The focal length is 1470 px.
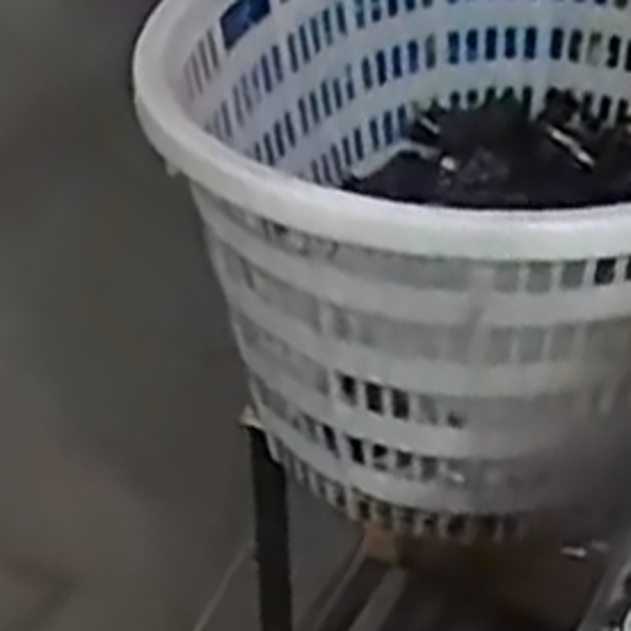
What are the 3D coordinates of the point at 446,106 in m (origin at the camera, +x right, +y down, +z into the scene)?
(0.132, -0.210, 1.476)

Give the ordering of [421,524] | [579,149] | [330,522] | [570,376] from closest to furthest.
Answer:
[570,376]
[421,524]
[579,149]
[330,522]

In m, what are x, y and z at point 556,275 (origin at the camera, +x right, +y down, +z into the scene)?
(0.145, -0.024, 0.877)

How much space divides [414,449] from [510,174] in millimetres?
509

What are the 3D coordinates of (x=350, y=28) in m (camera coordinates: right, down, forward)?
(0.036, -0.282, 1.458)

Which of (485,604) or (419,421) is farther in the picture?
(485,604)

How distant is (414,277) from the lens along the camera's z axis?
896mm

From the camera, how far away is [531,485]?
1022 millimetres

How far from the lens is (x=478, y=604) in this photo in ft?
5.428

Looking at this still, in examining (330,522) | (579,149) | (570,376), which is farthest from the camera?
(330,522)

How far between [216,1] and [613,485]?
1.587ft

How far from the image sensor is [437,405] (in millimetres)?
954

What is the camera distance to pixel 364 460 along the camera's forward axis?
1.021 m

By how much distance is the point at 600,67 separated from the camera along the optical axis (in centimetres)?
148.2

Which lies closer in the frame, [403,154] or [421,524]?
[421,524]

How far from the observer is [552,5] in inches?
57.15

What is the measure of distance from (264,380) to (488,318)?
0.215 m

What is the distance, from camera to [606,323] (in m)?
0.927

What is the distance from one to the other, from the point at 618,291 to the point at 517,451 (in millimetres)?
155

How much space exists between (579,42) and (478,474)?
61.7 cm

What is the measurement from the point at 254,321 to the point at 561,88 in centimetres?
61.1

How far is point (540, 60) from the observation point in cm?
149.0

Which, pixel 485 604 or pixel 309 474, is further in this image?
pixel 485 604
